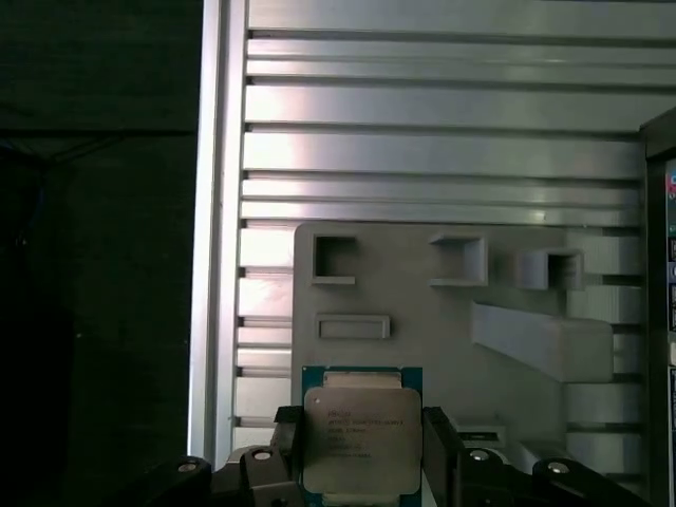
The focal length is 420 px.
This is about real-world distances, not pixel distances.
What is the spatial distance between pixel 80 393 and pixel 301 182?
1.135 m

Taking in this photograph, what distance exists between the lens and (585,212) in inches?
13.42

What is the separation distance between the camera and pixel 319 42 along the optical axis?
34.8cm

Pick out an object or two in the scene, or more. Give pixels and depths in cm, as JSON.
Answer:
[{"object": "grey plastic fixture", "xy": [423, 306], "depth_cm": 33.1}, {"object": "cpu", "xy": [362, 435], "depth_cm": 14.9}]

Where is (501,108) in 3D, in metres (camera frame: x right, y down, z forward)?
(0.137, -0.124, 0.345)

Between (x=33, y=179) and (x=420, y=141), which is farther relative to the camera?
(x=33, y=179)

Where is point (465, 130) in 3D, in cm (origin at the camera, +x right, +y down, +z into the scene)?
(10.7, -10.5, 34.5)

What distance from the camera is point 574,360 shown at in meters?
0.191

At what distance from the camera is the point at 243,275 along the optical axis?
343 millimetres

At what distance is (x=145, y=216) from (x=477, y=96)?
3.451ft

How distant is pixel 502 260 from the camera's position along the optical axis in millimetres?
334

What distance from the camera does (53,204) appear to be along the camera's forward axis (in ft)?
3.849

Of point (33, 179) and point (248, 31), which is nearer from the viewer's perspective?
point (248, 31)

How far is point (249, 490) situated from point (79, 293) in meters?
1.275

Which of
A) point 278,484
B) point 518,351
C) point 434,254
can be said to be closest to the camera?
point 278,484

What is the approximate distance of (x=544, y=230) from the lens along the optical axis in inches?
13.24

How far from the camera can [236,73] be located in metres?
0.346

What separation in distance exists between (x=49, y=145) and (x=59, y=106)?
0.186 meters
